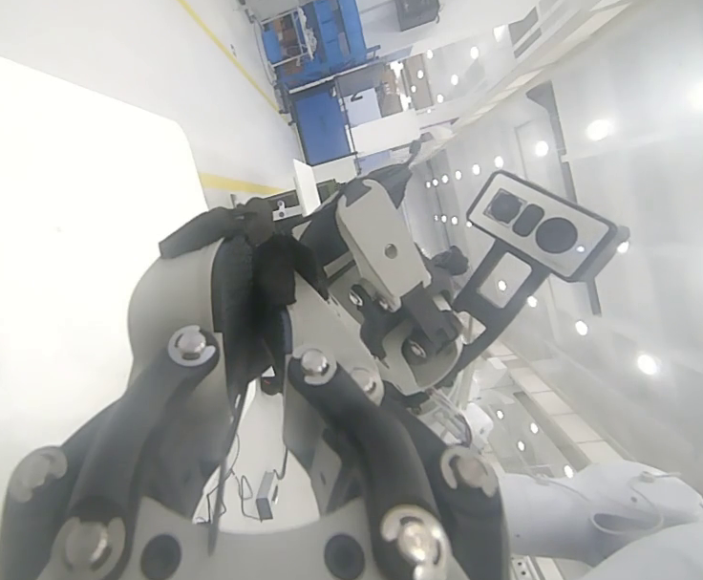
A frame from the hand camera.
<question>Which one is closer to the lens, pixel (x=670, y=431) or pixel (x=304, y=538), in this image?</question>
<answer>pixel (x=304, y=538)</answer>
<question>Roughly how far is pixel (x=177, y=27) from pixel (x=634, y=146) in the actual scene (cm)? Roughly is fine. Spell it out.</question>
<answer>four hundred ninety-eight centimetres</answer>
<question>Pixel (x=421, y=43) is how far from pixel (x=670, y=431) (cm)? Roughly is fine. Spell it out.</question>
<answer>five hundred thirty-three centimetres</answer>
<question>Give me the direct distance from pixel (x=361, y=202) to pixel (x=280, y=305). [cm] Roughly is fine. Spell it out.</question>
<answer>eight centimetres</answer>
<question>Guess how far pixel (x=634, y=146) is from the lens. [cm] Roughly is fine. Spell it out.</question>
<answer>five hundred thirty-one centimetres</answer>
